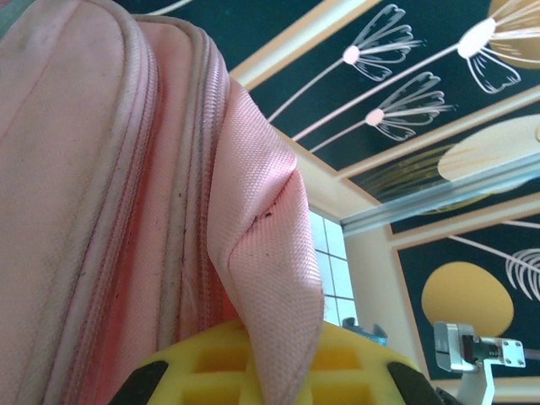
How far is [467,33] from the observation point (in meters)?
0.419

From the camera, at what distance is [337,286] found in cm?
78.7

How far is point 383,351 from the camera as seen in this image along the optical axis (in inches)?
2.68

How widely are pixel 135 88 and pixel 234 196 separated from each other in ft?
0.191

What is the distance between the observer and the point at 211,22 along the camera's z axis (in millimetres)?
376

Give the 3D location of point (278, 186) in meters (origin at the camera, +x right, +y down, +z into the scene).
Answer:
(0.003, -0.005, 0.089)

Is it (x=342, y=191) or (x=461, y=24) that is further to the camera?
(x=342, y=191)

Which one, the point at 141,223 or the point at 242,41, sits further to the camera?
the point at 242,41

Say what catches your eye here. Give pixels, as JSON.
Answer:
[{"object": "backpack", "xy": [101, 169]}]

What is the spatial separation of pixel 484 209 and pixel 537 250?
0.429 feet

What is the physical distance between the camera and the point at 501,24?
0.412 metres

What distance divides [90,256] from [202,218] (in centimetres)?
3.2

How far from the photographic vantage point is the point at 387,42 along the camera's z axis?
422mm

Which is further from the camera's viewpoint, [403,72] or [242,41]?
[403,72]

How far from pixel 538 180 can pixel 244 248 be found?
2.923 ft

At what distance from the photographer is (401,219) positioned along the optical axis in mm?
894

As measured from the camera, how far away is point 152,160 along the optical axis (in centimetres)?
10.7

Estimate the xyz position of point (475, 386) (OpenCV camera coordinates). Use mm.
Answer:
(180, 158, 288)
